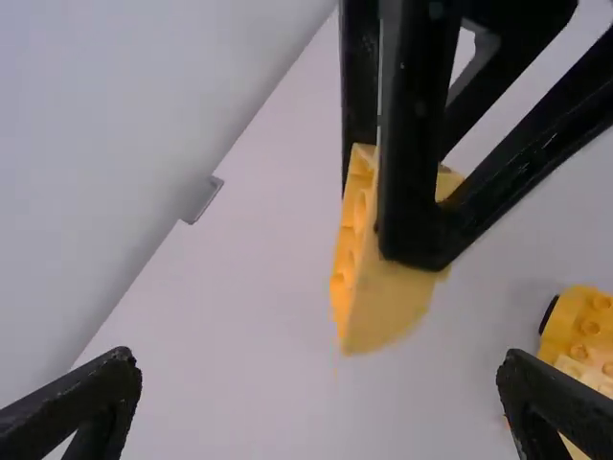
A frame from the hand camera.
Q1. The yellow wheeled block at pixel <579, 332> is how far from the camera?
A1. The yellow wheeled block at pixel <579, 332> sits about 8.2in away.

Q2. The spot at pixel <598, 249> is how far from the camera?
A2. The spot at pixel <598, 249> sits about 9.5in away.

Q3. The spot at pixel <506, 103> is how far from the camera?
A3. The spot at pixel <506, 103> sits about 12.8in away.

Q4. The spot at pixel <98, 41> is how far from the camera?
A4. The spot at pixel <98, 41> sits about 13.8in away.

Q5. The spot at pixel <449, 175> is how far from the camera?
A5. The spot at pixel <449, 175> sits about 3.0in away.

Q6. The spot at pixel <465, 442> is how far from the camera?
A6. The spot at pixel <465, 442> sits about 8.9in away.

